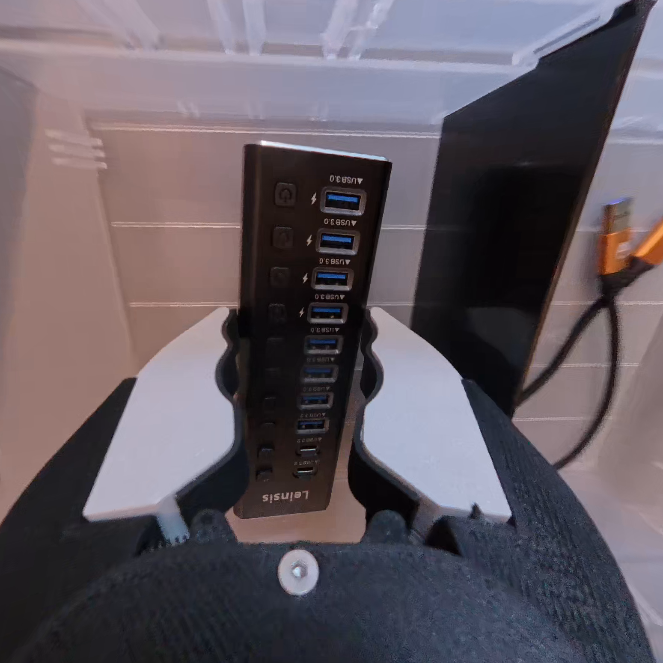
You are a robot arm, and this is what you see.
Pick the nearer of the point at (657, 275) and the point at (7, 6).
The point at (7, 6).
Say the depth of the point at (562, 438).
About 21.5 cm.
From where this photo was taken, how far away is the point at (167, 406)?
About 7.9 cm.
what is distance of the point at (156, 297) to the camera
About 14.8 cm.
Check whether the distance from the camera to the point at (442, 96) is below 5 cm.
No.
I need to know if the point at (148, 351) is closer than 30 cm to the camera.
Yes.
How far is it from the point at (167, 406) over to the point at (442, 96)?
About 12.5 cm.
